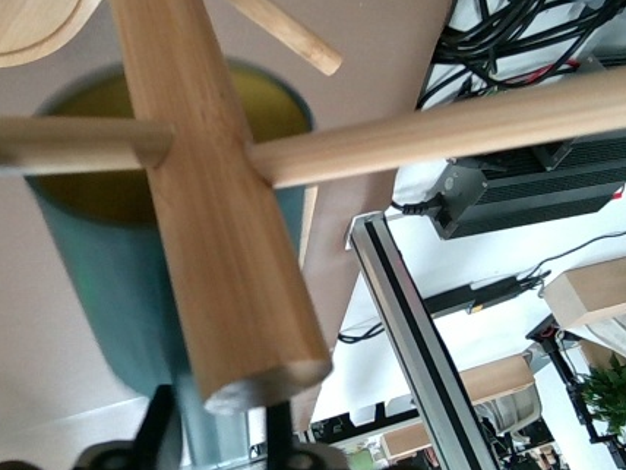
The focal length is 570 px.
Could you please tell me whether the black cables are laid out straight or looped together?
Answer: They are looped together in a loose bundle.
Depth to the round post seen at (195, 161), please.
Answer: 10.8 centimeters.
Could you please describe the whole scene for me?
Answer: A wooden post with round pegs sticking out of it is close to the camera, with a teal cup that is yellowish inside just behind it. To the right are a metal rail, a black ridged electrical box and black cables. Farther back there are pale wood-coloured blocky shapes and a green plant.
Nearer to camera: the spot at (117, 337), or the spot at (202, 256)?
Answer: The spot at (202, 256).
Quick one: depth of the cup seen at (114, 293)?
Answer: 12.5 centimeters.
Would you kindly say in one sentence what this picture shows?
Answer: It shows a close-up of a wooden post with pegs in front of a teal cup, with a metal rail and electrical equipment in the background.
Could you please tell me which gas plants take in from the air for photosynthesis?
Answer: Plants take in carbon dioxide.
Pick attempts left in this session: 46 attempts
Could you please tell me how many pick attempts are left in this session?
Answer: 46 attempts
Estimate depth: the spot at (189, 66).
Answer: 11.9 centimeters.
